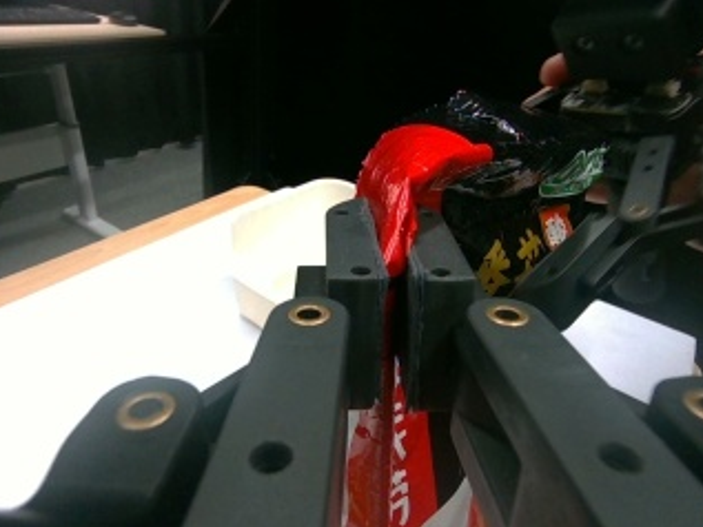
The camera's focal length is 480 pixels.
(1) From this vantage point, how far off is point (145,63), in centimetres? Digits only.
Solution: 223.6
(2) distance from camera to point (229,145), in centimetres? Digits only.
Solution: 153.8
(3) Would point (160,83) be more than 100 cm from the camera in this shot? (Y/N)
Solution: Y
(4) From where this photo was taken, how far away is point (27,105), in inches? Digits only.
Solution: 71.9
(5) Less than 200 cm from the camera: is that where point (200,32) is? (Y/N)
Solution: Y
